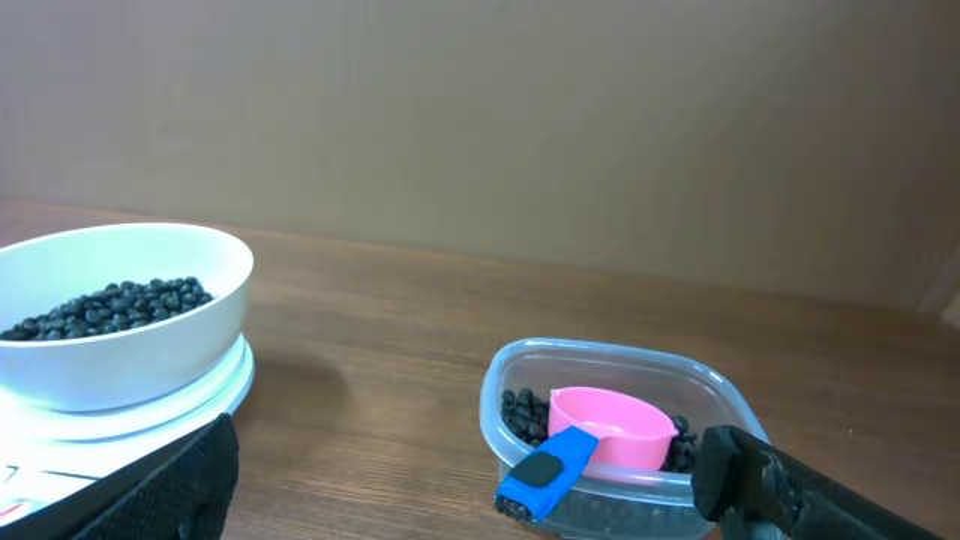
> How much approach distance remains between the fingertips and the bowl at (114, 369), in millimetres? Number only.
141
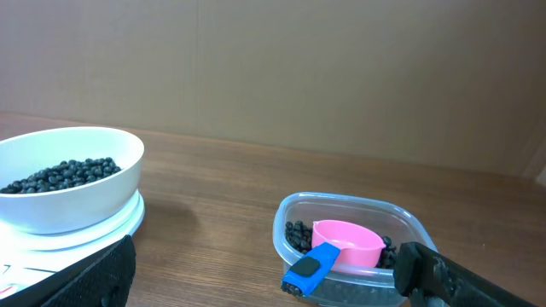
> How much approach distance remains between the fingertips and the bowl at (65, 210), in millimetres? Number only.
141
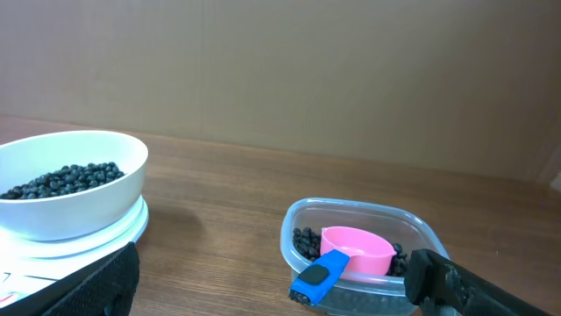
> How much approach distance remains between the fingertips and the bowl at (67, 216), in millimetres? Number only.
141
